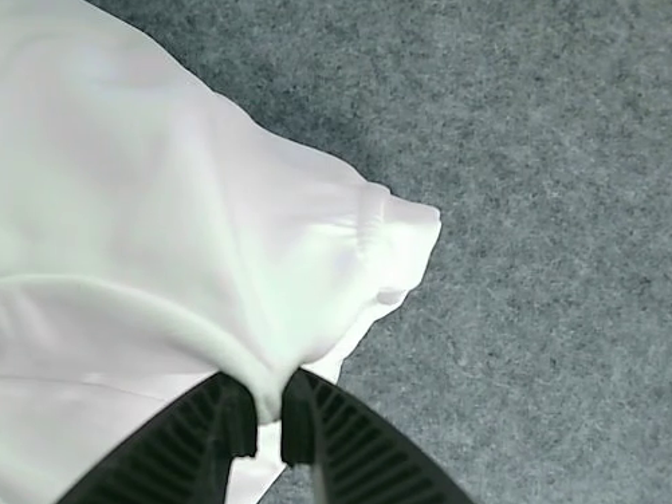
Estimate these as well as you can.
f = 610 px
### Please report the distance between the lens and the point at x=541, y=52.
Around 28.2 centimetres.

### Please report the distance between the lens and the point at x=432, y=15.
Around 27.6 centimetres.

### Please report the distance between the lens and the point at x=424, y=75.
Around 27.3 centimetres.

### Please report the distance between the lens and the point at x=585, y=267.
Around 27.8 centimetres.

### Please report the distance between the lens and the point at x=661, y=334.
Around 28.3 centimetres.

